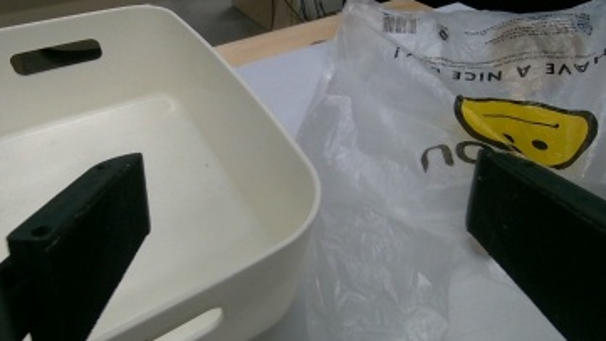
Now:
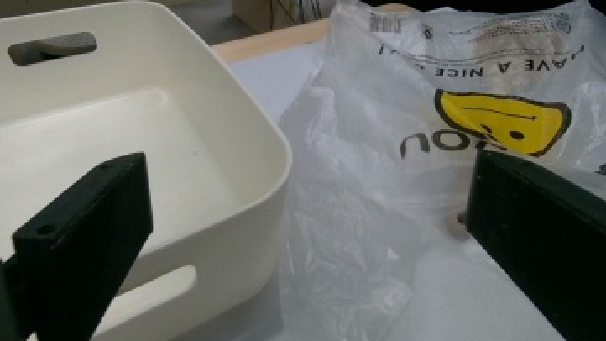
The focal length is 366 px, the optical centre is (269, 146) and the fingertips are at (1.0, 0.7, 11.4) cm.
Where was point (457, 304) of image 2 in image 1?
[489, 331]
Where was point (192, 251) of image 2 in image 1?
[220, 294]
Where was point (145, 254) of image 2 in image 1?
[173, 304]
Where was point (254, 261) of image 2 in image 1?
[281, 295]
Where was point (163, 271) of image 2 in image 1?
[191, 316]
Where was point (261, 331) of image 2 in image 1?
out of view
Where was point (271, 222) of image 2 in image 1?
[297, 256]
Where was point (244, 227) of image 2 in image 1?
[274, 267]
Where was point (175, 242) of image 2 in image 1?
[206, 289]
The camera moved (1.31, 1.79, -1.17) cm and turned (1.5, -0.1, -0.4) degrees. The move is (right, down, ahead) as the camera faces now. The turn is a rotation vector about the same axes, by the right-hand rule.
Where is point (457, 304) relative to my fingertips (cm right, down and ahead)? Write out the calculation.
Match in image 1: (489, 331)
Lens distortion: small
Corrected for the turn = (489, 331) rotated by (-1.5, 0.1, 0.4) degrees = (492, 345)
Disparity in y = 345 - 304 = 41 px
Pixels from centre = 345 - 146 = 199 px
Depth = (focal length * move down - pixels from centre * move ahead) / disparity = (366 * 1.79 - 199 * (-1.17)) / 41 = (655.14 - (-232.83)) / 41 = 887.97 / 41 = 21.7 cm
Right of the camera: about 11.3 cm
Down from the camera: about 9.5 cm
From the fingertips = (right, down, depth) - fingertips = (11.3, 9.5, 21.7) - (1.0, 0.7, 11.4) = (10.3, 8.8, 10.3) cm
Between the fingers? no
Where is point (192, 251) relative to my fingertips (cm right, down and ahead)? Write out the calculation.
Match in image 1: (220, 294)
Lens distortion: small
Corrected for the turn = (220, 294) rotated by (-1.5, 0.1, 0.4) degrees = (219, 305)
Disparity in y = 305 - 251 = 54 px
Pixels from centre = 305 - 146 = 159 px
Depth = (focal length * move down - pixels from centre * move ahead) / disparity = (366 * 1.79 - 159 * (-1.17)) / 54 = (655.14 - (-186.03)) / 54 = 841.17 / 54 = 15.6 cm
Right of the camera = (x - centre x) * depth / focal length = (192 - 269) * 15.6 / 366 = -3.3 cm
Down from the camera = (y - centre y) * depth / focal length = (251 - 146) * 15.6 / 366 = 4.5 cm
From the fingertips = (right, down, depth) - fingertips = (-3.3, 4.5, 15.6) - (1.0, 0.7, 11.4) = (-4.3, 3.8, 4.2) cm
Between the fingers? no
